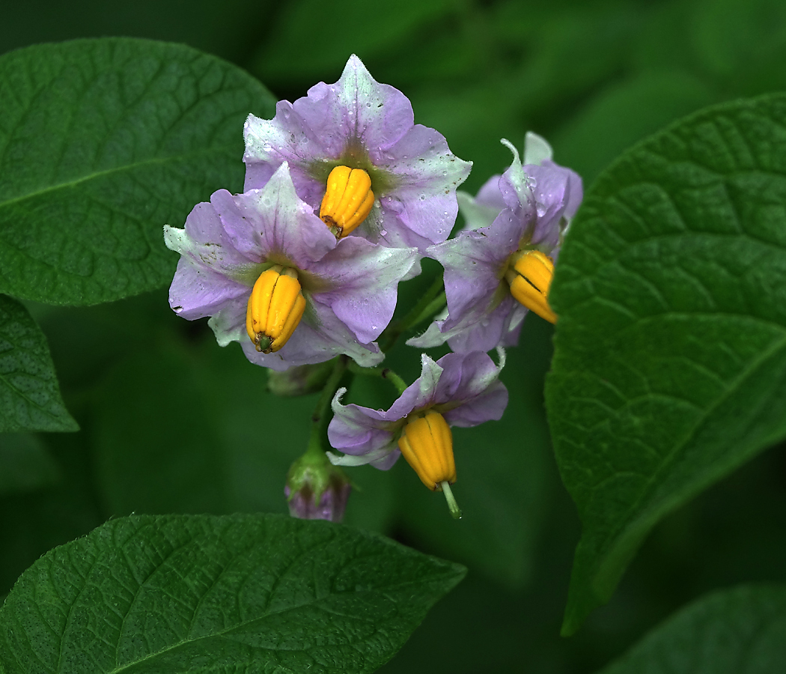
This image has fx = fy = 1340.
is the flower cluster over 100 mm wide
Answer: No.
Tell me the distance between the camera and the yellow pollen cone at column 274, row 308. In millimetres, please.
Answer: 148 mm.
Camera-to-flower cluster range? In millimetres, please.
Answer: 150 mm.
